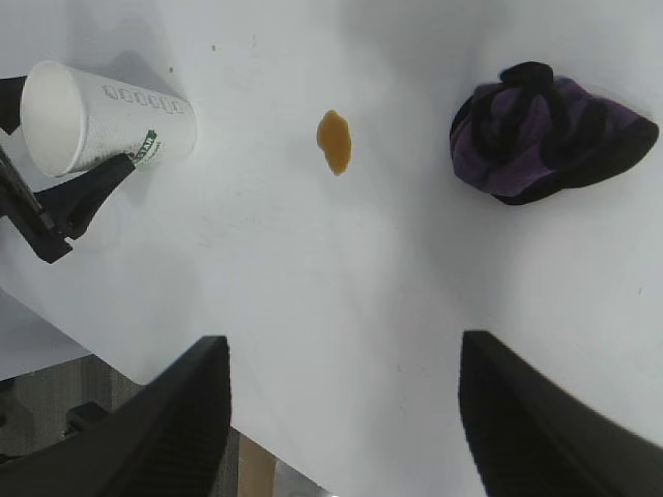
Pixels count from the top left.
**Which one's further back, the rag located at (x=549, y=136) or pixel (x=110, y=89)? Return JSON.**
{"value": "pixel (x=110, y=89)"}

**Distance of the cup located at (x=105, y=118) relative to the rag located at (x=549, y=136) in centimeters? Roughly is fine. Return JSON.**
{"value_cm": 28}

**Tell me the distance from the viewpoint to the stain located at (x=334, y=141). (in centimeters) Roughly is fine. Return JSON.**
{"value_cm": 38}

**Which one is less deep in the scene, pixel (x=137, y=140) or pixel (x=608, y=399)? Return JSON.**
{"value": "pixel (x=608, y=399)"}

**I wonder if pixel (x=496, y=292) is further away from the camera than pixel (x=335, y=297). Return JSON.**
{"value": false}

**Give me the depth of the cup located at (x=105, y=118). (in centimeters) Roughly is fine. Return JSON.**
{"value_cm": 36}

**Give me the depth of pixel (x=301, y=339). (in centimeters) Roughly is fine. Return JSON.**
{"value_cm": 41}

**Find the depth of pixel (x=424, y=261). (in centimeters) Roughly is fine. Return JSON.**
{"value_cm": 34}

